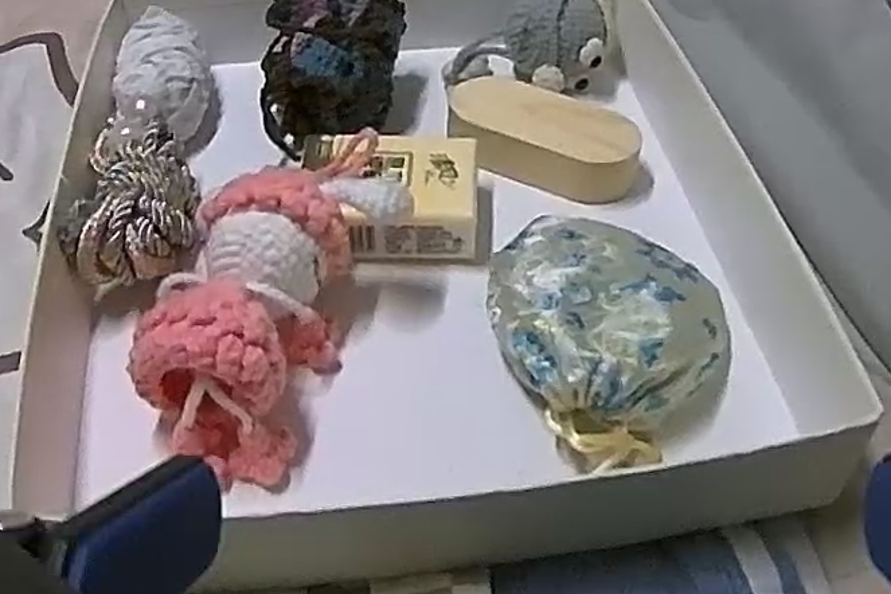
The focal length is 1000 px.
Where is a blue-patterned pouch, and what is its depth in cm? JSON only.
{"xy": [610, 344], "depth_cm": 33.1}
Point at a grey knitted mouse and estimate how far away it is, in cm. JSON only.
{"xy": [557, 38], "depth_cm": 48.4}
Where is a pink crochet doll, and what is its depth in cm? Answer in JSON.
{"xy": [249, 317], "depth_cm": 31.1}
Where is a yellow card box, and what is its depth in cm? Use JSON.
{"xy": [428, 204], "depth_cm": 39.1}
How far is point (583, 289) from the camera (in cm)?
35.1
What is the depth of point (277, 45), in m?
0.466
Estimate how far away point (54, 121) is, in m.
0.471
